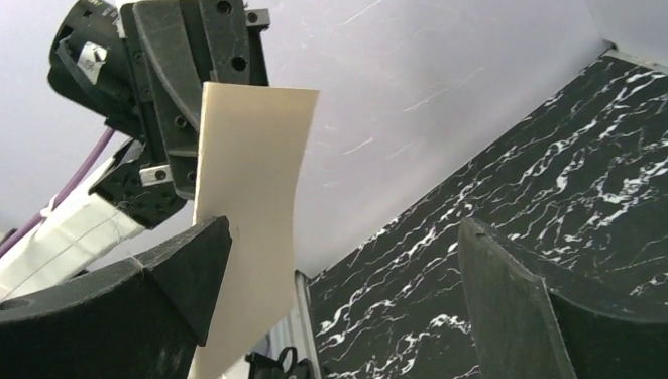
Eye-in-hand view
Between pixel (654, 218) and the letter seen at (255, 180), the distance is 54.7 cm.
Between the letter seen at (255, 180) and pixel (448, 301), the one that lies farther from the camera is pixel (448, 301).
Pixel (654, 218) lies at roughly 50.7 cm from the camera.
Between pixel (396, 189) and pixel (243, 97), the more distant from the lens is pixel (396, 189).
distance from pixel (499, 189) to pixel (243, 97) is roughly 63.6 cm
